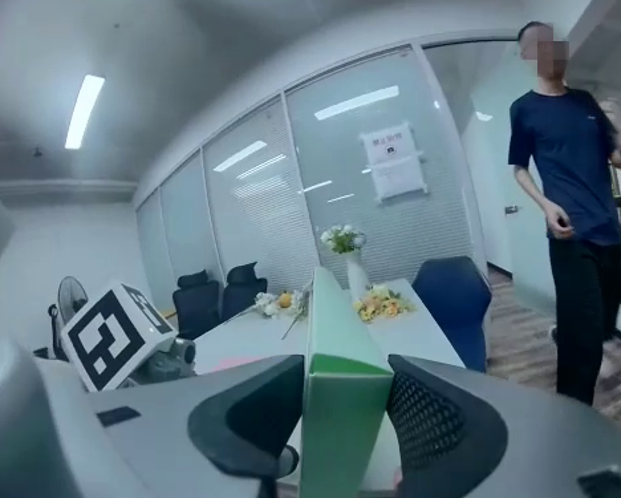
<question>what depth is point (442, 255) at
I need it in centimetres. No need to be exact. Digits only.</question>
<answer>113</answer>
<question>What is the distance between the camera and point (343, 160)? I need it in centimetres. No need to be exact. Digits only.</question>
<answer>136</answer>
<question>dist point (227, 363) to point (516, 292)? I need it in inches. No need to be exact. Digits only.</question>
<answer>101</answer>
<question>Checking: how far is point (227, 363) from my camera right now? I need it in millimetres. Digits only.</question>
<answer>569</answer>
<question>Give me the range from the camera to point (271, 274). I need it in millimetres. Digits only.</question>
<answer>1739</answer>
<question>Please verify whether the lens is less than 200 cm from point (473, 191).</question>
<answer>Yes.</answer>
